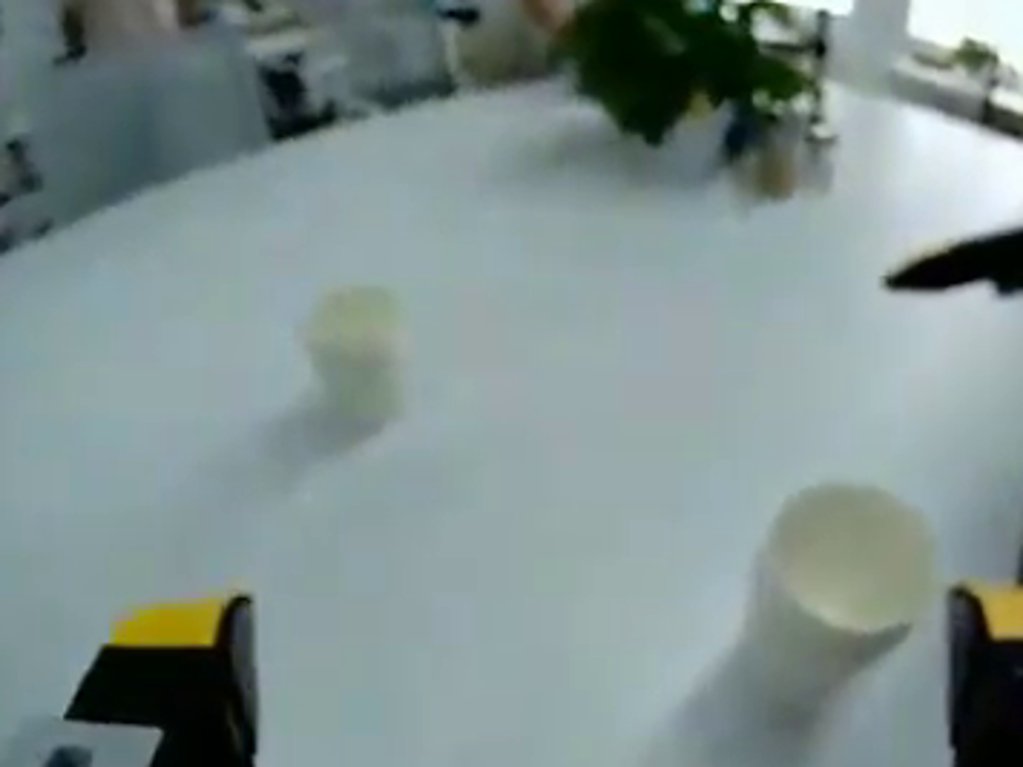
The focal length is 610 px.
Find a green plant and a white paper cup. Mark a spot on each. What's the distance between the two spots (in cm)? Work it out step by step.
Green plant: at (653, 47), depth ≈ 71.6 cm
White paper cup: at (354, 349), depth ≈ 36.7 cm
Gap across the image ≈ 44.4 cm
Depth gap = 71.6 − 36.7 = 34.9 cm
Distance = √(gap across the image² + depth gap²) = √(44.4² + 34.9²) = 56.5 cm
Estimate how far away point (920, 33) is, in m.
4.14
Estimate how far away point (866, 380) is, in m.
0.48
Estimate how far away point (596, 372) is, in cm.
47.6
